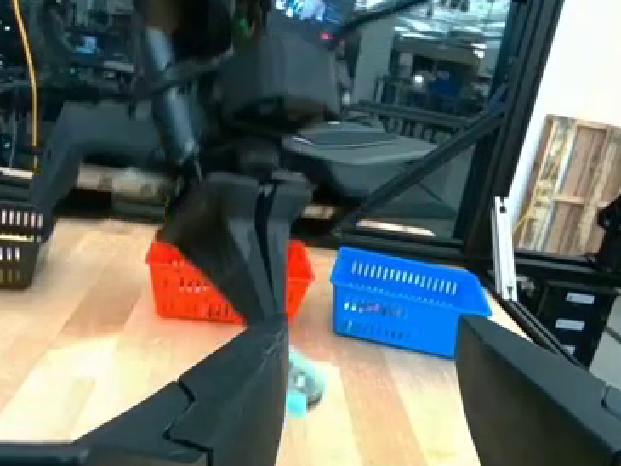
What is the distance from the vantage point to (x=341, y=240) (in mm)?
782

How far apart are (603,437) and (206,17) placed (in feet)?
0.918

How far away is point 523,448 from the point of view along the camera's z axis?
76 millimetres

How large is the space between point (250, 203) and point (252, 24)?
0.101 m

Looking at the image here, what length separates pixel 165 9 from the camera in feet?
0.945

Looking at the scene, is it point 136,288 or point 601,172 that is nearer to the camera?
point 136,288

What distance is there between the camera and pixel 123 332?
47.3 centimetres

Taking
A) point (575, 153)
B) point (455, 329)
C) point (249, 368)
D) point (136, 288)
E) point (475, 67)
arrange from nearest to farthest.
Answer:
point (249, 368) → point (455, 329) → point (136, 288) → point (575, 153) → point (475, 67)

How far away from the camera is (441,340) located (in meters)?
0.521

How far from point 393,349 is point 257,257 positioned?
28.6cm

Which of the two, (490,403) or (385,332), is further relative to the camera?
(385,332)

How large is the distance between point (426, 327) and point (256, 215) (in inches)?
11.22

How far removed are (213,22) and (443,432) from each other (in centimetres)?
33.0

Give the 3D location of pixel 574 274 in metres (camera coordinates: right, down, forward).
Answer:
(0.402, 0.064, 0.828)

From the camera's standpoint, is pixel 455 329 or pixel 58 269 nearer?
pixel 455 329

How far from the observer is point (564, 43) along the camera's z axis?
2.923 metres

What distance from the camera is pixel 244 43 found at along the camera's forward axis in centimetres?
30.0

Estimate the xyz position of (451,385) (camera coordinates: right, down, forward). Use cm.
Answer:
(12.6, 13.6, 48.6)

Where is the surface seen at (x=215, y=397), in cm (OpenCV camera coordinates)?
(-1.2, 2.1, 7.1)

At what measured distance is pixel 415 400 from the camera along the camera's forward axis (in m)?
0.452

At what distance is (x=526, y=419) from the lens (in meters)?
0.074

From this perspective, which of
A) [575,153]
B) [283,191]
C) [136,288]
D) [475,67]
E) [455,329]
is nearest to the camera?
[283,191]

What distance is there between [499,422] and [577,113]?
134.96 inches
